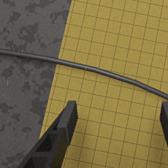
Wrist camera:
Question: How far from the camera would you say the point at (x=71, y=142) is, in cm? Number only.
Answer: 16

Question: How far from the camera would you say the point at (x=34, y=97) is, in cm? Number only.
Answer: 17

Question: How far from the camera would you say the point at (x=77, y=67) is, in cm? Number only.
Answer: 15

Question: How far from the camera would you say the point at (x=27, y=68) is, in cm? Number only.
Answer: 17

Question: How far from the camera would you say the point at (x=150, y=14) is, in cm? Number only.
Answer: 14

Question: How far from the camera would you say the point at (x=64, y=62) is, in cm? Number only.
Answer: 16

